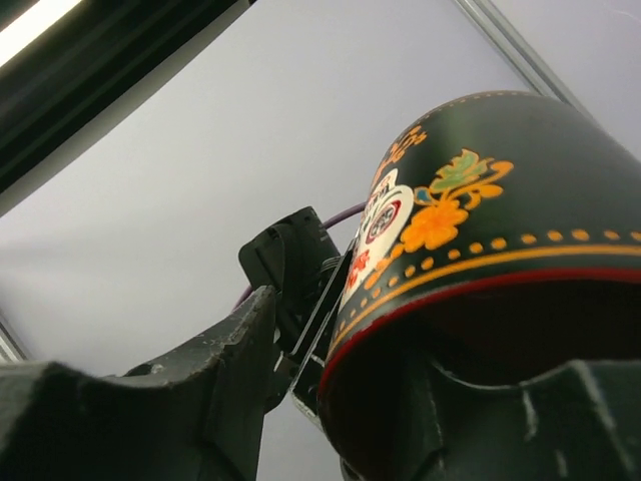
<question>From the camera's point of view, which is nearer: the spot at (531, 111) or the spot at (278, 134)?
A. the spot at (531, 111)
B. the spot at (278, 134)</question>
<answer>A</answer>
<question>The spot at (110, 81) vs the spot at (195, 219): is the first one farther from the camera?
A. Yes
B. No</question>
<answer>A</answer>
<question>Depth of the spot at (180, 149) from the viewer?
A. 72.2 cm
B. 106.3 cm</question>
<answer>A</answer>
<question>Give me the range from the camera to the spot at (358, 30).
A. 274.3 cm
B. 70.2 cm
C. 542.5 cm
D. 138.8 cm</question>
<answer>B</answer>
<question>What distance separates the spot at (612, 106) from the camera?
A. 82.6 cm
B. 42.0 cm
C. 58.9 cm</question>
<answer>C</answer>
